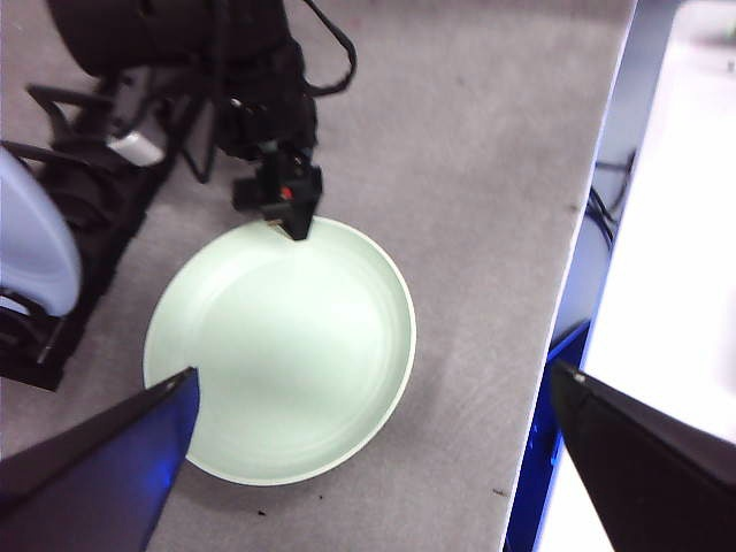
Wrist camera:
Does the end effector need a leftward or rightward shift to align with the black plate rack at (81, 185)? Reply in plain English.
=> Left, judging by the image.
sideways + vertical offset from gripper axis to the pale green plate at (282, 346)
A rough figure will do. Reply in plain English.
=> Move the gripper 7 centimeters to the left and 12 centimeters down.
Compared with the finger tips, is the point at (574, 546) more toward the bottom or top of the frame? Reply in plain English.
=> The point at (574, 546) is nearer the bottom of the frame than the finger tips.
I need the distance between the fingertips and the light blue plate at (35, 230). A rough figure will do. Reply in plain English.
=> About 32 centimeters.
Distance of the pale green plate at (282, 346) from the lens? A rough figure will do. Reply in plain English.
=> Approximately 40 centimeters.
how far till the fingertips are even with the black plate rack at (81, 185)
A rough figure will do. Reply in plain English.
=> Close to 33 centimeters.
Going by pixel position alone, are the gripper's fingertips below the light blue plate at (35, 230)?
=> Yes.
